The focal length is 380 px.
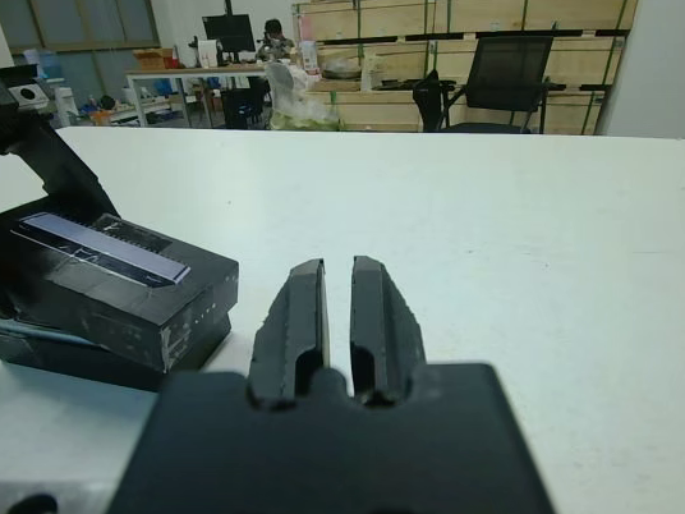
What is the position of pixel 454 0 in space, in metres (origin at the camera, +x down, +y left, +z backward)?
(-1.429, -0.625, -2.217)

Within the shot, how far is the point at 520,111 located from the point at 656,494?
7.778 ft

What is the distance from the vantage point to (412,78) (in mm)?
2469

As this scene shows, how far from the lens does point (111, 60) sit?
420.9cm

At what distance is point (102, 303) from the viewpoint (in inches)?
5.70

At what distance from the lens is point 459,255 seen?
0.267 meters

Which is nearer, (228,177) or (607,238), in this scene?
(607,238)

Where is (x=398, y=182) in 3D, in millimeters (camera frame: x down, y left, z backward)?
(-81, -60, -419)

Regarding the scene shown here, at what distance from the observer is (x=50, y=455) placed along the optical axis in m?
0.137

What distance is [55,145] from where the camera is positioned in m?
0.193

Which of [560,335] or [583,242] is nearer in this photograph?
[560,335]

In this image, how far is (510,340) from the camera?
0.609ft

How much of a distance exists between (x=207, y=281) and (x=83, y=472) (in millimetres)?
83

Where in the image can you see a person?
(269,36)

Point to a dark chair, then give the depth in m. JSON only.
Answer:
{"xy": [497, 77], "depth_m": 2.083}

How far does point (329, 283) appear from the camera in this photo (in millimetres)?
239

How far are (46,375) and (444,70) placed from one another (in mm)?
2604

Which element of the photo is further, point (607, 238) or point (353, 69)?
point (353, 69)

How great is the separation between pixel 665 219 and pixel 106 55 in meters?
5.209

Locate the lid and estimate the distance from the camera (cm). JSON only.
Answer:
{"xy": [120, 274], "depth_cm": 15.9}
